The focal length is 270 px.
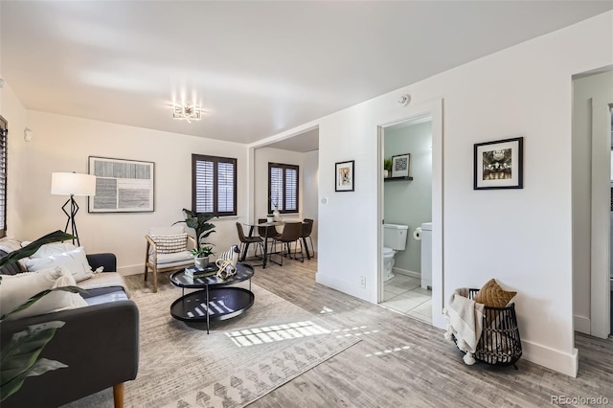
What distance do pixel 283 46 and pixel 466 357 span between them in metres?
2.70

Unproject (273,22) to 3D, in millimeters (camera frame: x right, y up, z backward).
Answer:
(-221, 1215, -1780)

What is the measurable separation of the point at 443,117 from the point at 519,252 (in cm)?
130

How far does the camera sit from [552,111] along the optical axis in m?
1.90

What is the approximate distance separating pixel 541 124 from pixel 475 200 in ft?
2.29

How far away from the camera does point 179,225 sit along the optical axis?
4746 millimetres

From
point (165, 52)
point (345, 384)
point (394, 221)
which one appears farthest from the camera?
point (394, 221)

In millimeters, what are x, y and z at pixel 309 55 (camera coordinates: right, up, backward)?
(27, 1220, -2180)

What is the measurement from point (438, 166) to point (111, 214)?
4622mm

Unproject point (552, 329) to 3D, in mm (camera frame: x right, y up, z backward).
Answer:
(1761, -903, -1907)

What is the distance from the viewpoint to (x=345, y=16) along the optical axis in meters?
1.73

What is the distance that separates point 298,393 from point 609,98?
3403mm

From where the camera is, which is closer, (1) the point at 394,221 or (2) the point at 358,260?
(2) the point at 358,260

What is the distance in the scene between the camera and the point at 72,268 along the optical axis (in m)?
2.49

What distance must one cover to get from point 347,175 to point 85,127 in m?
3.88

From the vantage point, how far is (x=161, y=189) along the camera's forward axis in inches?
182

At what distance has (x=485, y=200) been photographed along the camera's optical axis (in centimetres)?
222

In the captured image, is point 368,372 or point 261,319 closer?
point 368,372

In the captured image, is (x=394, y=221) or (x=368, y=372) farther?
(x=394, y=221)

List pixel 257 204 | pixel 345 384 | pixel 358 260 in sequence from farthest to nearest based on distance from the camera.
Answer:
pixel 257 204 > pixel 358 260 > pixel 345 384

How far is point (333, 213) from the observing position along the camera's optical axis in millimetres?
3656

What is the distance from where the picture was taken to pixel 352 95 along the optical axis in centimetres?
300

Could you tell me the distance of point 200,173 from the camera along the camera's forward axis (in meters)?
5.07
